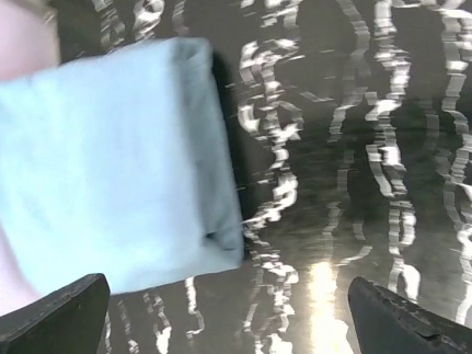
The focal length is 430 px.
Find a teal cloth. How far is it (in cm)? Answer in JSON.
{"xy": [104, 157], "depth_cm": 36.7}
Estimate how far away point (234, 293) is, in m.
0.400
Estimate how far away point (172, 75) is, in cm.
33.9
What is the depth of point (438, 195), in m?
0.329
